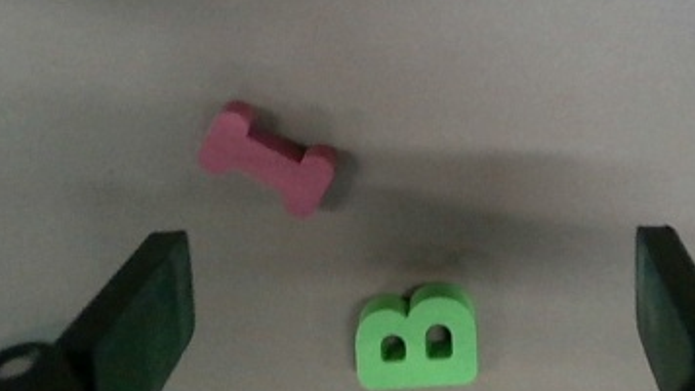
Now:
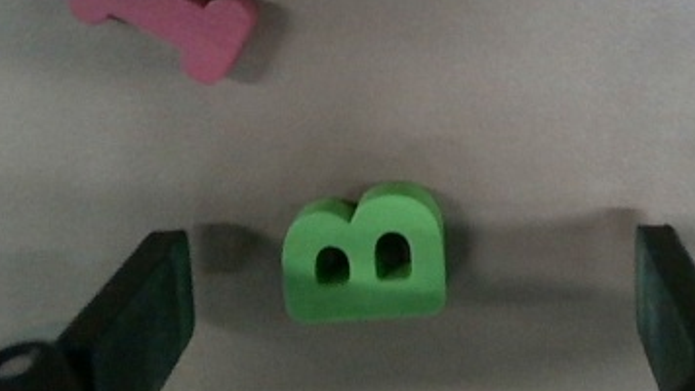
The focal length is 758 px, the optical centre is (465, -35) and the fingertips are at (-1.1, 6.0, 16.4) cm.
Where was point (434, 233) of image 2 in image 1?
[469, 323]
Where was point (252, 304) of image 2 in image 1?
[331, 372]
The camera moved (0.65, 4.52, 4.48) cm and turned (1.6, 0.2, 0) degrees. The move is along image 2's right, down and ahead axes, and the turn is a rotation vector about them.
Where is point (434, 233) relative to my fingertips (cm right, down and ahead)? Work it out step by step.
Match in image 1: (469, 323)
Lens distortion: small
Corrected for the turn = (469, 323) rotated by (-1.6, -0.2, 0) degrees = (466, 349)
Parallax in y = 349 - 233 = 116 px
Pixels from centre = 349 - (-35) = 384 px
Depth = (focal length * move down - pixels from centre * move ahead) / parallax = (758 * 4.52 - 384 * 4.48) / 116 = (3426.16 - 1720.32) / 116 = 1705.84 / 116 = 14.7 cm
Right of the camera = (x - centre x) * depth / focal length = (434 - 465) * 14.7 / 758 = -0.6 cm
Down from the camera = (y - centre y) * depth / focal length = (233 - (-35)) * 14.7 / 758 = 5.2 cm
From the fingertips = (right, down, depth) - fingertips = (-0.6, 5.2, 14.7) - (-1.1, 6.0, 16.4) = (0.5, -0.8, -1.7) cm
Between the fingers? yes
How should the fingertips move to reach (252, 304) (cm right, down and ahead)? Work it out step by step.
Match in image 1: (331, 372)
Lens distortion: small
Corrected for the turn = (331, 372) rotated by (-1.6, -0.2, 0) degrees = (326, 400)
Parallax in y = 400 - 304 = 96 px
Pixels from centre = 400 - (-35) = 435 px
Depth = (focal length * move down - pixels from centre * move ahead) / parallax = (758 * 4.52 - 435 * 4.48) / 96 = (3426.16 - 1948.8) / 96 = 1477.36 / 96 = 15.4 cm
Right of the camera = (x - centre x) * depth / focal length = (252 - 465) * 15.4 / 758 = -4.3 cm
Down from the camera = (y - centre y) * depth / focal length = (304 - (-35)) * 15.4 / 758 = 6.9 cm
From the fingertips = (right, down, depth) - fingertips = (-4.3, 6.9, 15.4) - (-1.1, 6.0, 16.4) = (-3.2, 0.9, -1.0) cm
Between the fingers? maybe
